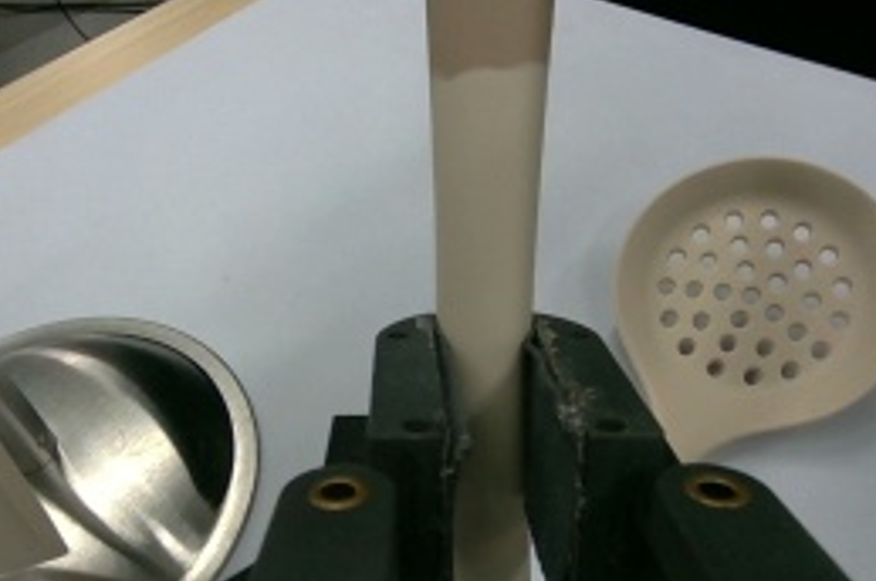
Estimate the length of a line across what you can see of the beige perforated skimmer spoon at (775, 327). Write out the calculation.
Physical size ≈ 9.9 cm
Edges: (711, 167), (812, 418)
Size in pixels = √((812 − 711)² + (418 − 167)²) = 271 px
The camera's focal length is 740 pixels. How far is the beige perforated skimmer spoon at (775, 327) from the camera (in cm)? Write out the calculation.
Distance = focal length × physical size / size in pixels = 740 × 9.9 / 271 = 27.0 cm
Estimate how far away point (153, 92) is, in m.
0.412
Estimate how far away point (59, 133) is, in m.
0.389
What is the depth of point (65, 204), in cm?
35.2
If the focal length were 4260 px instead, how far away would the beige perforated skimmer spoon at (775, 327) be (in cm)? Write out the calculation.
Distance = focal length × physical size / size in pixels = 4260 × 9.9 / 271 = 155.6 cm
